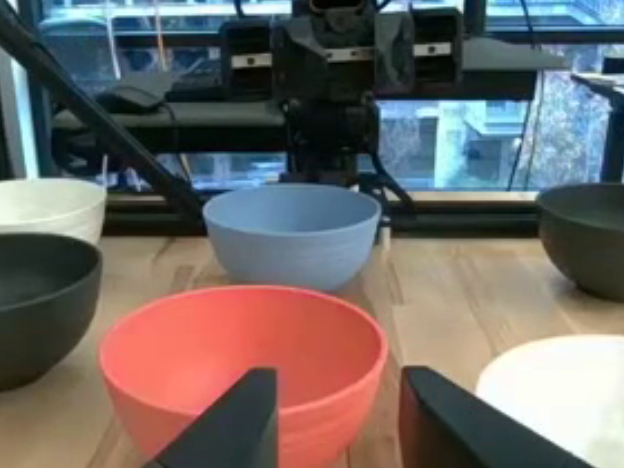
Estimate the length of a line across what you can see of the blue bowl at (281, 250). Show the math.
Real size ≈ 13.1 cm
Edges: (208, 225), (370, 243)
Size in pixels = √((370 − 208)² + (243 − 225)²) = 163 px
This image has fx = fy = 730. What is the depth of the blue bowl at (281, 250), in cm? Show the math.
Distance = focal length × real size / size in pixels = 730 × 13.1 / 163 = 58.7 cm
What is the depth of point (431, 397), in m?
0.092
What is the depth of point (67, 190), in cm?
70.1
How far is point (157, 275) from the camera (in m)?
0.676
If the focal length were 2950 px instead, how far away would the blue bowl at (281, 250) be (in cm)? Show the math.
Distance = focal length × real size / size in pixels = 2950 × 13.1 / 163 = 237.1 cm
